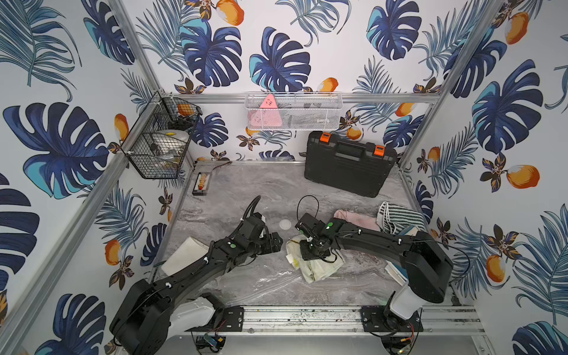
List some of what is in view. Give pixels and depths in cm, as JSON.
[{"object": "black plastic tool case", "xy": [328, 160], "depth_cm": 93.8}, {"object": "black wire basket", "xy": [156, 146], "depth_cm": 85.9}, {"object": "black white striped towel", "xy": [390, 216], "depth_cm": 98.3}, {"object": "pink triangular object", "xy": [268, 116], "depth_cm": 89.9}]
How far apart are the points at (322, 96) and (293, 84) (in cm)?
13.0
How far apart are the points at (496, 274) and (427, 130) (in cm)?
65.7
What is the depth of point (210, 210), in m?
1.04
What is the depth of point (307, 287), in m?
0.83
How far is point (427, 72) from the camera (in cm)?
88.0
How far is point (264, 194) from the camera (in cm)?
110.7
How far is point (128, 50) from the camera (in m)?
0.78
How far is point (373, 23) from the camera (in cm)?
75.2
